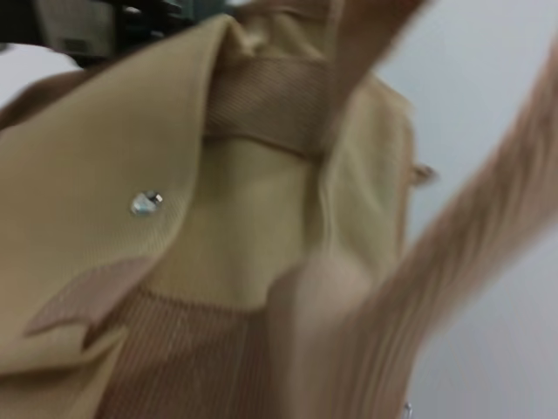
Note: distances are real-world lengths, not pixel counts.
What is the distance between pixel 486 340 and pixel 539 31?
0.286 m

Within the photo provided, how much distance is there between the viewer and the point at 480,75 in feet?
1.680

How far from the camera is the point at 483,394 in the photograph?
1.481ft

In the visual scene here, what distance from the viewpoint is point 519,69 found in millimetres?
496

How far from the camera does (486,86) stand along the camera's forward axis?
0.507 meters

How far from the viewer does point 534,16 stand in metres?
0.499

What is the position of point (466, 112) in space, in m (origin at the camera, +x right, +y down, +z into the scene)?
(0.174, -0.095, 0.512)

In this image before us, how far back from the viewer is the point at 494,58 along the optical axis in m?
0.509

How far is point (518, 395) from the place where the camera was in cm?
44.2

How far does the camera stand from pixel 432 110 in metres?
0.529

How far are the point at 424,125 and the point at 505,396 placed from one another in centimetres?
25.9

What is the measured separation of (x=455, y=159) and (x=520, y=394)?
21.4 centimetres

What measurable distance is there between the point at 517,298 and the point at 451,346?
71 millimetres

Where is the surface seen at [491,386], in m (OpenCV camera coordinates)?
(0.175, 0.149, 0.452)

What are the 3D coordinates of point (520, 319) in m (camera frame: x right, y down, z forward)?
(0.200, 0.092, 0.454)

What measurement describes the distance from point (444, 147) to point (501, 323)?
6.71 inches

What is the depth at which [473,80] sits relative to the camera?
51.5 centimetres
